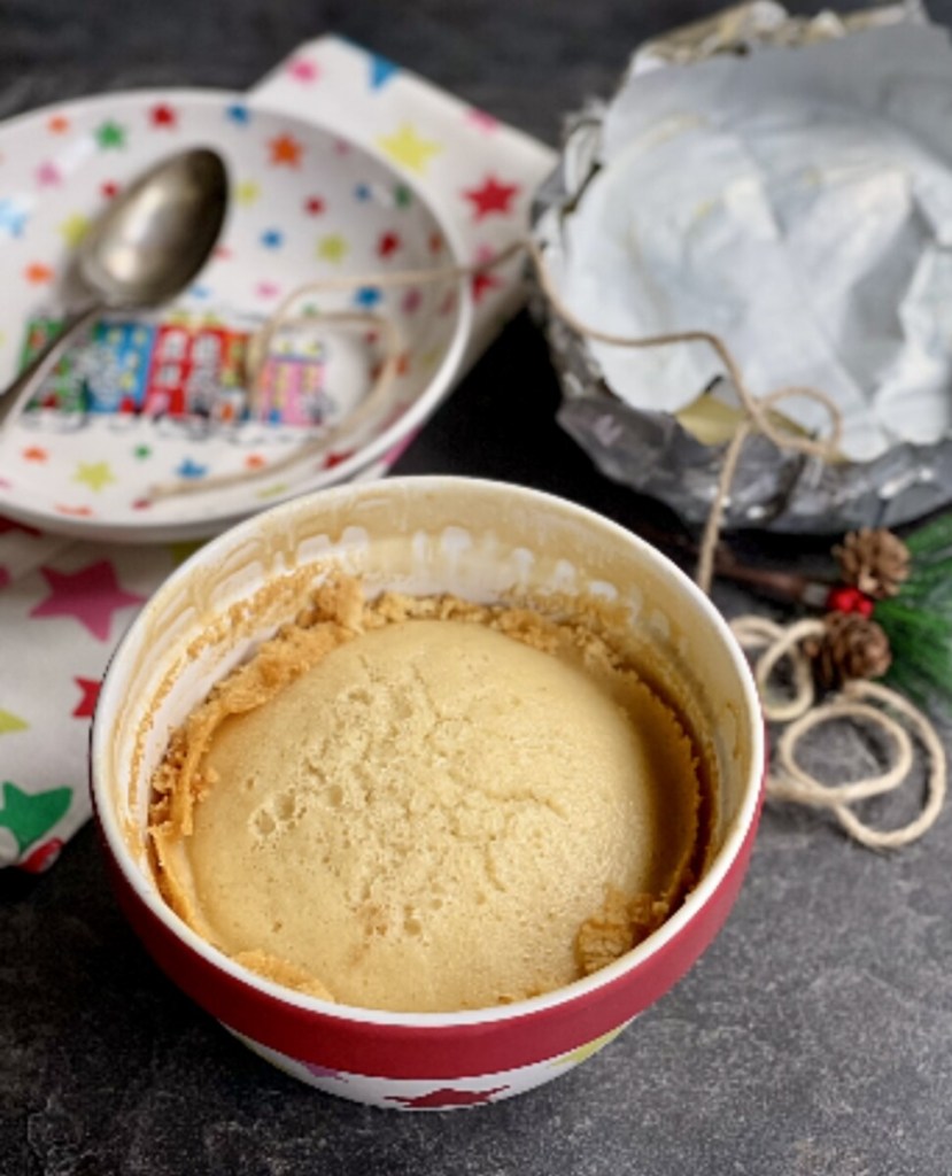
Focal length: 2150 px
Side to side, the width of the pine cone at (850, 649) is about 20 mm.
